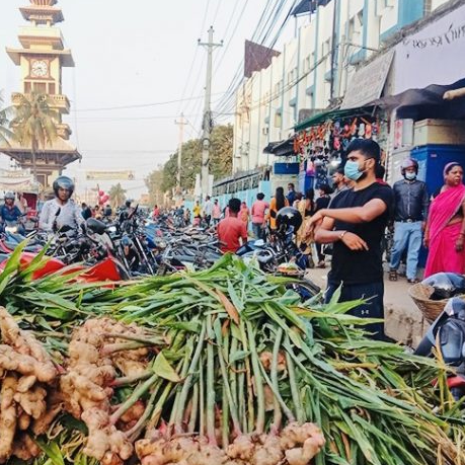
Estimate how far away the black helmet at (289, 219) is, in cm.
676.8
